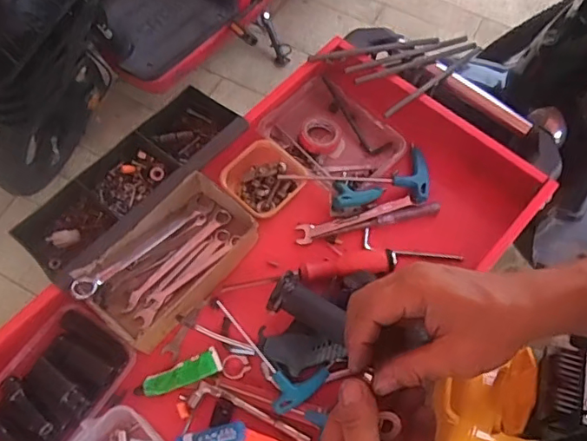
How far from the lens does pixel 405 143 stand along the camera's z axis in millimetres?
707

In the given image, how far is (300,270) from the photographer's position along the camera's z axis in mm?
640

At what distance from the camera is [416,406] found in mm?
358

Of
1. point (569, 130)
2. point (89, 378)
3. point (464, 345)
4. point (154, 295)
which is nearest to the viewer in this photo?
point (464, 345)

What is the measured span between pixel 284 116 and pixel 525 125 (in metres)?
0.313

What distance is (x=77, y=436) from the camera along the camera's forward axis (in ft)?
1.838

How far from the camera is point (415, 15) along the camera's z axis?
1.590 metres

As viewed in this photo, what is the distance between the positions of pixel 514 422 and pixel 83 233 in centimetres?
67.0

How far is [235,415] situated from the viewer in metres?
0.586

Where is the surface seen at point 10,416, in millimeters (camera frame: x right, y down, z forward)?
(-296, 205, 569)

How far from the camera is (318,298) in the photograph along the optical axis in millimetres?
591

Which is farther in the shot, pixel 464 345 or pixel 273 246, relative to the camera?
pixel 273 246

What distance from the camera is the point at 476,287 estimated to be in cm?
33.9

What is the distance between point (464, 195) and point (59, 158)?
0.985m

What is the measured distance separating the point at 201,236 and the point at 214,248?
23 mm

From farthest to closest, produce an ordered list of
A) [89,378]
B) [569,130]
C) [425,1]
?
[425,1] > [569,130] > [89,378]

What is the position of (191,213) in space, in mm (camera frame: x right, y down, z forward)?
(-128, -8, 682)

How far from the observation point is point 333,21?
61.73 inches

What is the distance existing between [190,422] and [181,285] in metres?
0.154

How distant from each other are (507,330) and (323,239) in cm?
35.9

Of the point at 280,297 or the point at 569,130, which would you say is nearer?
the point at 280,297

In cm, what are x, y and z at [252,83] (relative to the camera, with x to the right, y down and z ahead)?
(-11.4, -37.7, 149.5)

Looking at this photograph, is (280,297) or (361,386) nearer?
(361,386)
